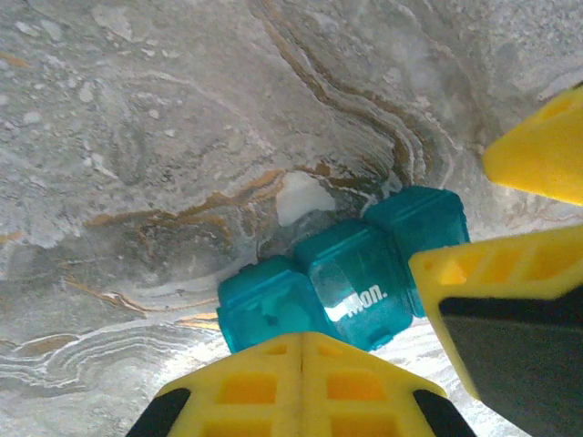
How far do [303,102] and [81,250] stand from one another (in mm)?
84

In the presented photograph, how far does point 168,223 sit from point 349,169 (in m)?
0.064

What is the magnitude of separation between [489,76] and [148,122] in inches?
4.98

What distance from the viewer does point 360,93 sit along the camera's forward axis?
0.406 ft

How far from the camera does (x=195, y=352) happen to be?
127mm

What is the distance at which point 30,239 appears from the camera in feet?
0.340

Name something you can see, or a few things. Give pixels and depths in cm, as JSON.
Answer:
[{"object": "strip", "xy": [333, 280], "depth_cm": 11.1}]

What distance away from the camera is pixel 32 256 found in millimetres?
105

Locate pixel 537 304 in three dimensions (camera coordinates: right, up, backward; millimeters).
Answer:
(41, -15, -61)

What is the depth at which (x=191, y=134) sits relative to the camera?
11.1 centimetres

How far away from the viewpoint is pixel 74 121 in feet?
0.330

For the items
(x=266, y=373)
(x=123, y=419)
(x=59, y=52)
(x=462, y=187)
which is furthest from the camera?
(x=462, y=187)

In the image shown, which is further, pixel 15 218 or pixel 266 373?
pixel 15 218

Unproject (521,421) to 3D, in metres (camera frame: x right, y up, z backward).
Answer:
(0.053, -0.047, -0.083)

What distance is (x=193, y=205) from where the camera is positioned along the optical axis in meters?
0.116

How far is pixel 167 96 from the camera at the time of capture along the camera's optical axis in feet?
0.349

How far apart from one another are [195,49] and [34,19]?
0.134 ft

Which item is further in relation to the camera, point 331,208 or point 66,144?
point 331,208
